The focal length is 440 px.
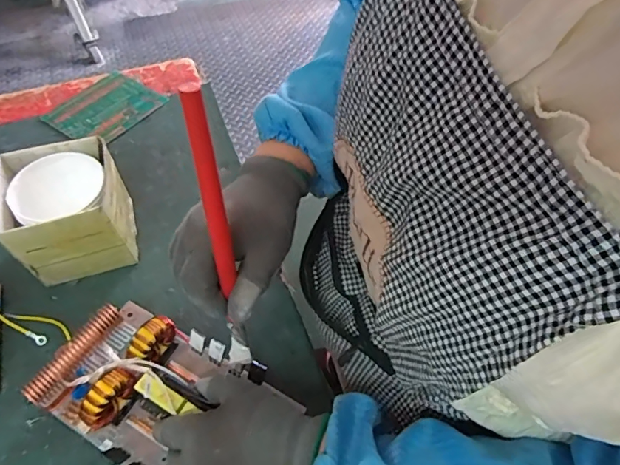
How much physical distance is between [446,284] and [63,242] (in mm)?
405

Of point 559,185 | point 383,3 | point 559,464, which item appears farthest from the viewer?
point 559,464

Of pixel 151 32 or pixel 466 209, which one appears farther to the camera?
pixel 151 32

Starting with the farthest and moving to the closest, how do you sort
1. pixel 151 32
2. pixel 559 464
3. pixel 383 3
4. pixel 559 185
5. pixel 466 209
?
pixel 151 32, pixel 559 464, pixel 383 3, pixel 466 209, pixel 559 185

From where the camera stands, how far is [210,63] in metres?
2.046

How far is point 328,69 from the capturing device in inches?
14.60

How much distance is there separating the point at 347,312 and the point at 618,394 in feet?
0.770

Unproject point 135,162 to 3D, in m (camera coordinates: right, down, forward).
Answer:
(-0.243, -0.098, 0.605)

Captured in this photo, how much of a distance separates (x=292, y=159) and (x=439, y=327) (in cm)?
20.4

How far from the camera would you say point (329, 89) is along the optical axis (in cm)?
37.0

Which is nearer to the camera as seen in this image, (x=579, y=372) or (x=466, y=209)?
(x=579, y=372)

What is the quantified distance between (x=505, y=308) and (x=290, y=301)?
1.098 ft

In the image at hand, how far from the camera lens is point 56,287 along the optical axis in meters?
0.501

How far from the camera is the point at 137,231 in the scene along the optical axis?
54.5 centimetres

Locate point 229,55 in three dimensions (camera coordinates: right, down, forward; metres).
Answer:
(-0.391, -0.862, 2.110)

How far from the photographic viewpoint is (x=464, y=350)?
0.195 meters

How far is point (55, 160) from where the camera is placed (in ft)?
1.582

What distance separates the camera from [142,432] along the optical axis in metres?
0.414

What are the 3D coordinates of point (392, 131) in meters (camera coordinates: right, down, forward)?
(0.042, -0.051, 0.222)

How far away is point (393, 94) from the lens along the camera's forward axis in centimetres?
21.9

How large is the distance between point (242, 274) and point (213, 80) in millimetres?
1815

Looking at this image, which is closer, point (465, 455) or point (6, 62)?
point (465, 455)

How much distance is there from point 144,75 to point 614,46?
72.7 cm
